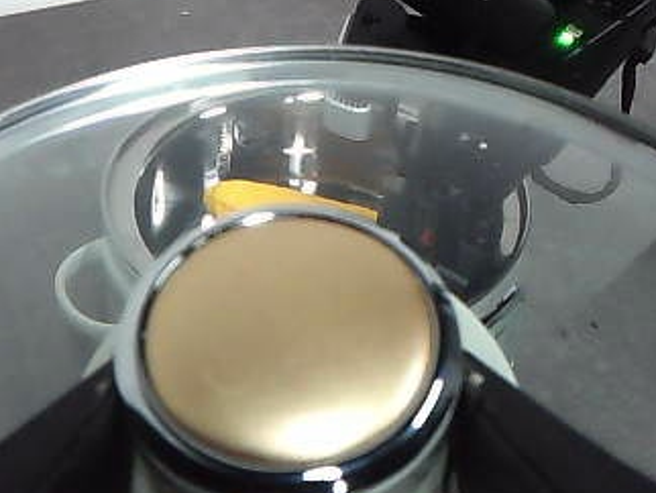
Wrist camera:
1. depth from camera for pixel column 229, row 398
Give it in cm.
10.1 cm
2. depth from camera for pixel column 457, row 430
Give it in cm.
11.8 cm
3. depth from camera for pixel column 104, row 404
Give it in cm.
11.2 cm
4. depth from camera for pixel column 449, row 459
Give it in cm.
12.1 cm
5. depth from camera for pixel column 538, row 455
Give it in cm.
10.0 cm
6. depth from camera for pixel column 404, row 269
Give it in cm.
11.3 cm
